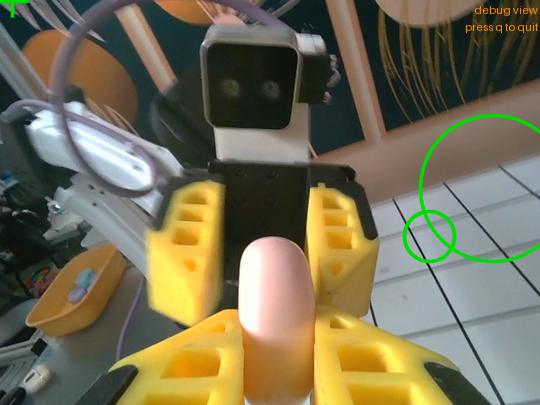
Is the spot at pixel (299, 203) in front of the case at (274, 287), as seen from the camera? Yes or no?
no

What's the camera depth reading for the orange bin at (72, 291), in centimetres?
85.0

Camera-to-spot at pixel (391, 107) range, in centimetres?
65.3

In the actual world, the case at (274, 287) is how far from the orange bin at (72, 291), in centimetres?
94.4

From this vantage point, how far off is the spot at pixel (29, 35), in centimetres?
63.3

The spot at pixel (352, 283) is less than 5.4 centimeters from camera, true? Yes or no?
no

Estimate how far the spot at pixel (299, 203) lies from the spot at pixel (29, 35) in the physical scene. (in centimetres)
73.5

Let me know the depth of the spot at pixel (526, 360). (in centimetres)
35.4

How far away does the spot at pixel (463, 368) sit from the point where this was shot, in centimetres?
37.2

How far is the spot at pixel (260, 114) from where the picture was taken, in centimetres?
15.9

